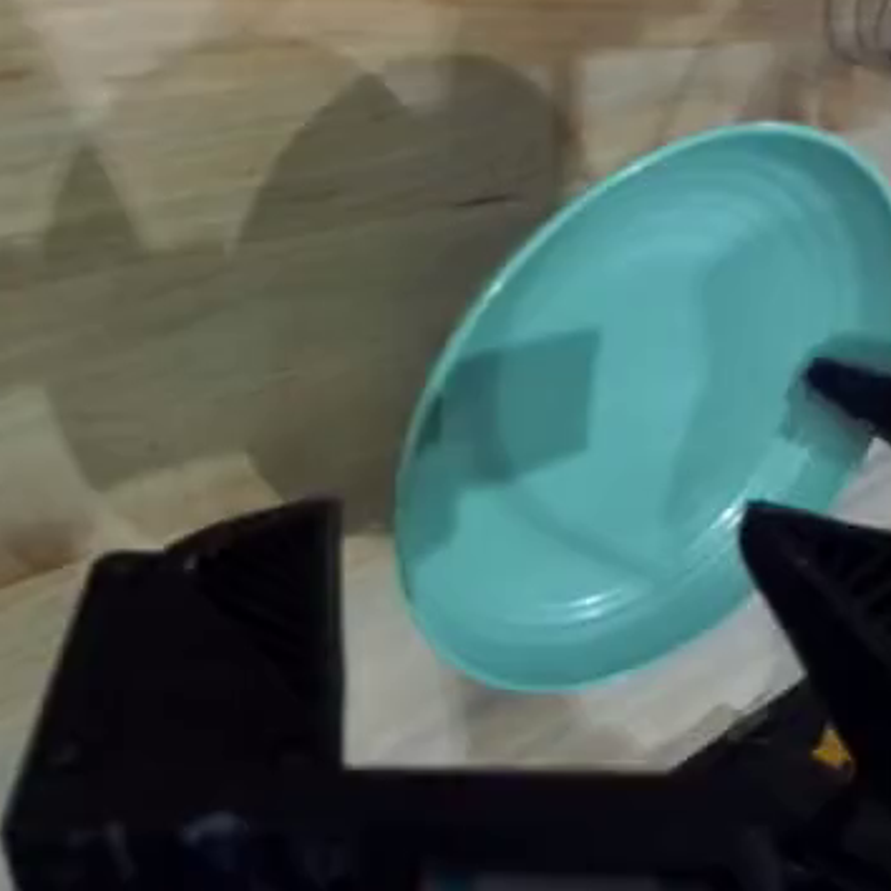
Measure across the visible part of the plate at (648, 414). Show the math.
Physical size ~ 16.8 cm
Edges: (432, 640), (869, 167)
Size in pixels = sqrt((869 - 432)**2 + (640 - 167)**2) = 644 px
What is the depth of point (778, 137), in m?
0.22
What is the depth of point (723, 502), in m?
0.31
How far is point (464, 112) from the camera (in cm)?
32.6
